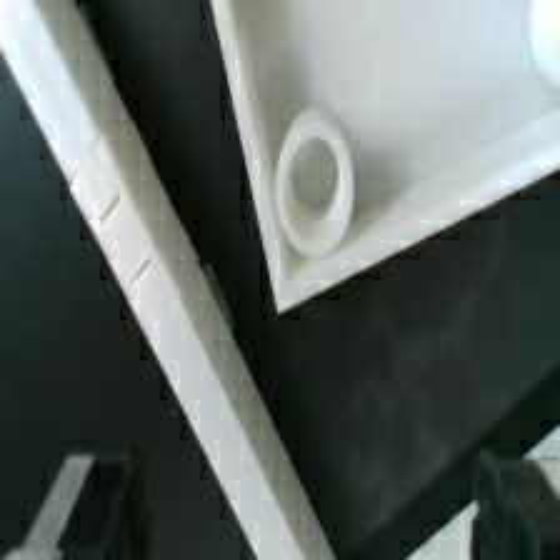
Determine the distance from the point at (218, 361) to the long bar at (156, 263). 0.038 m
